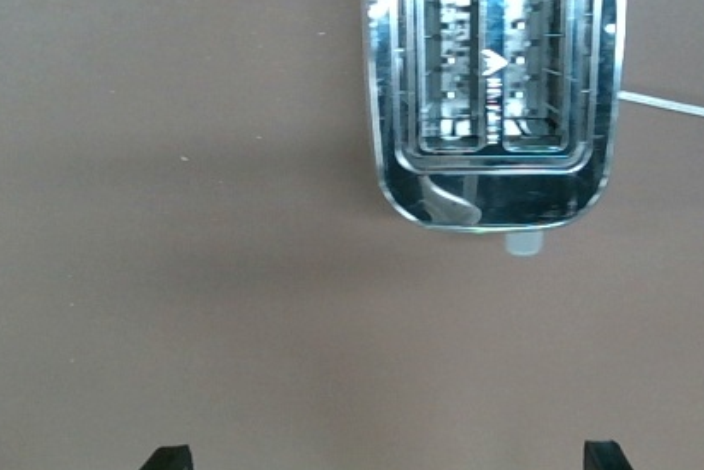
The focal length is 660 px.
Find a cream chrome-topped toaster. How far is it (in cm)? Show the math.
Position in the image: (496, 24)
Endpoints: (366, 20), (624, 20)
Span in pixels = 624 - 366 = 258 px
Real span ≈ 15.3 cm
Distance from the camera = focal length * real span / span in pixels = 660 * 15.3 / 258 = 39.1 cm
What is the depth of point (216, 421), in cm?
67.1
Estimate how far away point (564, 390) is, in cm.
64.8
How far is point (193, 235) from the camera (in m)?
0.622
